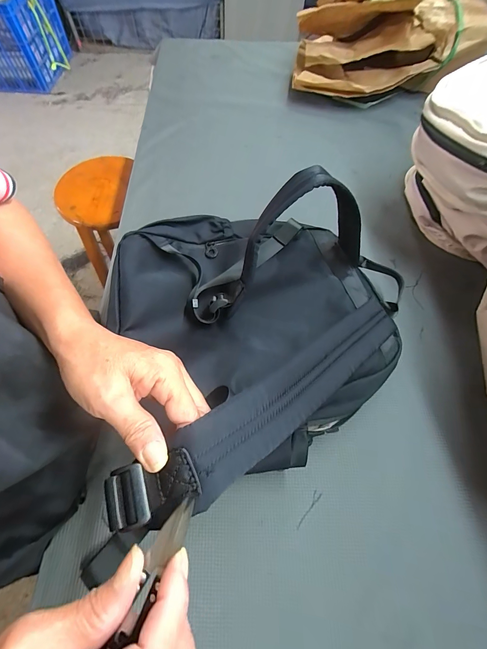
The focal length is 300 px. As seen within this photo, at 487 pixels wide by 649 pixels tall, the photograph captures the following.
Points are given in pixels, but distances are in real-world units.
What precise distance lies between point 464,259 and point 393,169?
0.786 feet

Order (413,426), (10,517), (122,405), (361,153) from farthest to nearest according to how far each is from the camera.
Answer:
1. (361,153)
2. (413,426)
3. (10,517)
4. (122,405)

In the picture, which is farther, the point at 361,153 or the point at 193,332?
the point at 361,153

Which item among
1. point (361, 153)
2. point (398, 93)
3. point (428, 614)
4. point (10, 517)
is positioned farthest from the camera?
point (398, 93)

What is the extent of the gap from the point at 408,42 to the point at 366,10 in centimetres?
12.2

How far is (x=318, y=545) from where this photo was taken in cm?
36.5

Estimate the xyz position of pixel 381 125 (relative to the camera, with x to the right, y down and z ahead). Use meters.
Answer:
(0.335, -0.491, 0.680)

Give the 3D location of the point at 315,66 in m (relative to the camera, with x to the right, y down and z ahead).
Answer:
(0.188, -0.683, 0.704)

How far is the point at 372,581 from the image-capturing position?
0.35 m

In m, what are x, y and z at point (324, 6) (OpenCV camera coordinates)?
(0.185, -0.731, 0.595)

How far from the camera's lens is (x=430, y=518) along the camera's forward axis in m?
0.38

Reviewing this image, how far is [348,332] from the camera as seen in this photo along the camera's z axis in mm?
323

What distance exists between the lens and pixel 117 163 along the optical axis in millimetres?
909

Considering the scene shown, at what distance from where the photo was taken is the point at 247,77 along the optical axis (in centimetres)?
83.4

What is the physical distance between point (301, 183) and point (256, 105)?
0.54 metres

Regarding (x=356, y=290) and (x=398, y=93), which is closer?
(x=356, y=290)

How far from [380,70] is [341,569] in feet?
3.28

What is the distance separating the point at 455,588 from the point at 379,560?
76 millimetres

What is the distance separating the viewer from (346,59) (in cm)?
67.7

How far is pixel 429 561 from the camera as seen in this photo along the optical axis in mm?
365

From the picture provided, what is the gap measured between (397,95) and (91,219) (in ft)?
2.86

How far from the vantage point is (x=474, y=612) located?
1.143 feet

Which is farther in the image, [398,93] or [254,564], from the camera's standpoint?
[398,93]
